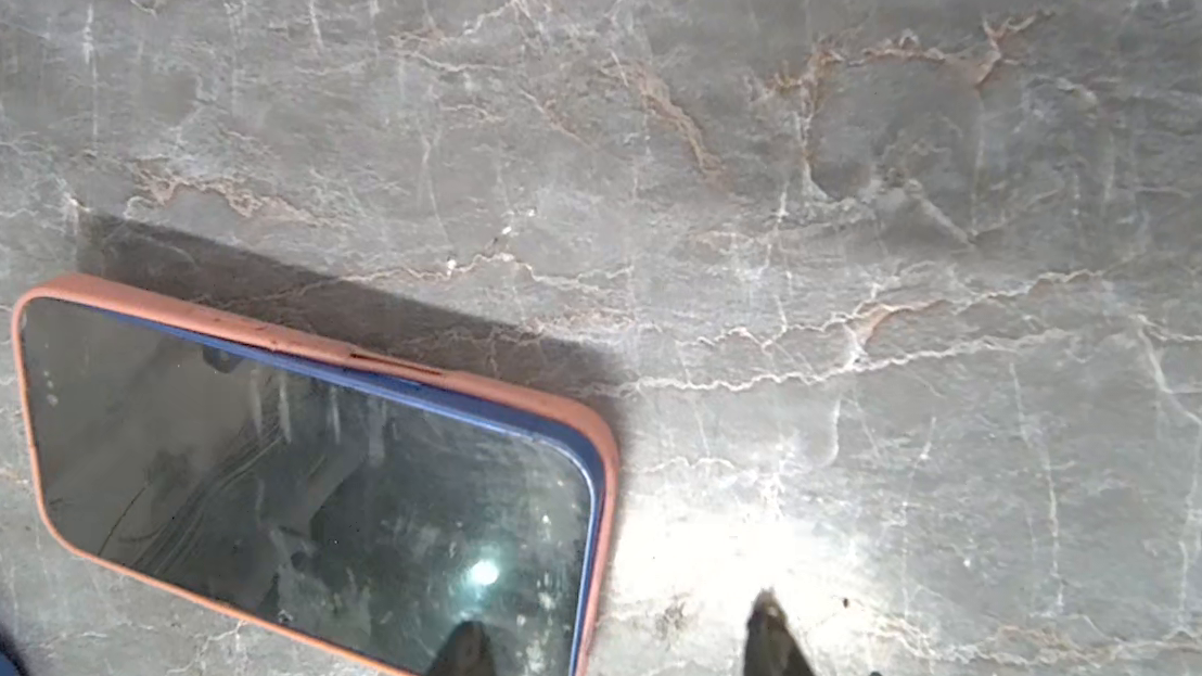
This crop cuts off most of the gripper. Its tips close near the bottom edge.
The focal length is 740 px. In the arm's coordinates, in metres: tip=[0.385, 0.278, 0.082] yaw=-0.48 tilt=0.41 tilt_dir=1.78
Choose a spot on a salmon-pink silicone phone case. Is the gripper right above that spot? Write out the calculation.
Salmon-pink silicone phone case: pixel (75, 287)
Spot straight below the gripper: (690, 438)
Gap right in the image ≈ -0.144 m
Gap up in the image ≈ 0.028 m
Image right, in the arm's axes = (cos(yaw), sin(yaw)) = (cos(-0.48), sin(-0.48)) = (0.887, -0.462)
Image up, in the arm's axes = (-sin(yaw), cos(yaw)) = (0.462, 0.887)
Move = gap right × image right + gap up × image up = -0.144 × (0.887, -0.462) + 0.028 × (0.462, 0.887) = (-0.115, 0.091) m
New position = tip + move = (0.385, 0.278) + (-0.115, 0.091) = (0.270, 0.369) m
Length of the move = √((-0.115)² + 0.091²) = 0.147 m
Lined up (within 0.02 m)? 0.147 ≥ 0.02, so no
